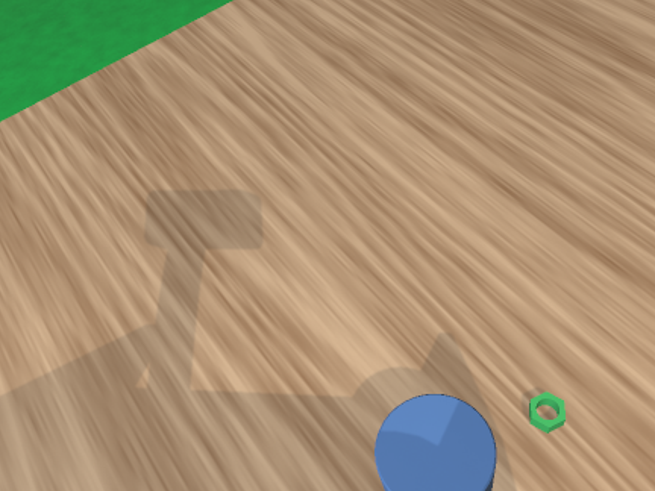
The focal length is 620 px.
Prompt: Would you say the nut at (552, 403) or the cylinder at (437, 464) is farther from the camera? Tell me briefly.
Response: Looks like the nut.

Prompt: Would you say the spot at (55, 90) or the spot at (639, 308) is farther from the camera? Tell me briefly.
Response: Looks like the spot at (55, 90).

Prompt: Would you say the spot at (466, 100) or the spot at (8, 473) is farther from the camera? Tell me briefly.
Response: Looks like the spot at (466, 100).

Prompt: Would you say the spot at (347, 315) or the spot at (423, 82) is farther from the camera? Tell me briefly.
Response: Looks like the spot at (423, 82).

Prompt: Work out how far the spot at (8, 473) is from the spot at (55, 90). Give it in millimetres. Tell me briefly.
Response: Somewhere around 2032 mm.

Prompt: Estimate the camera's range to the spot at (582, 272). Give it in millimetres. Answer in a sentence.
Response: The depth is 272 mm.

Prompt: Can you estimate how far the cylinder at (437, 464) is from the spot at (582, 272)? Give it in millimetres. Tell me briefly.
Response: About 125 mm.

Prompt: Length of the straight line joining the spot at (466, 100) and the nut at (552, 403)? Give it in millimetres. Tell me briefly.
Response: Close to 186 mm.

